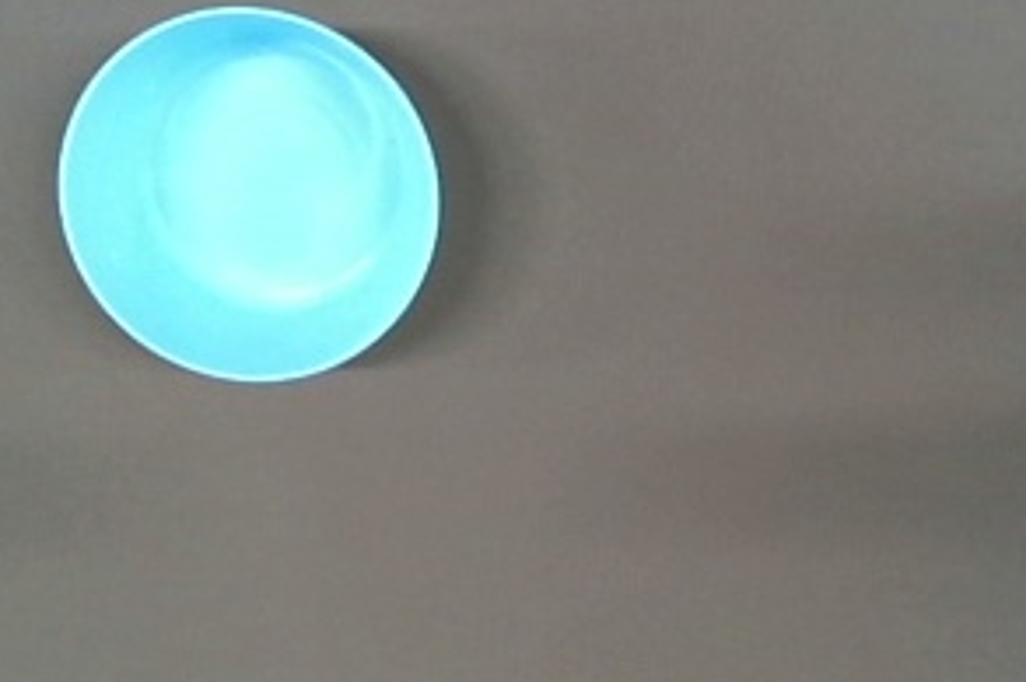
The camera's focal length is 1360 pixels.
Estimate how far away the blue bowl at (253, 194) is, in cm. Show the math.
Real span ≈ 12.1 cm
Edge pixels: (57, 195), (439, 195)
Span in the image = 439 − 57 = 382 px
Depth = focal length × real span / span in the image = 1360 × 12.1 / 382 = 43.1 cm
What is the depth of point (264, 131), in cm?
46.1
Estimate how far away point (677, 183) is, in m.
0.462
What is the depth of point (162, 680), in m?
0.513
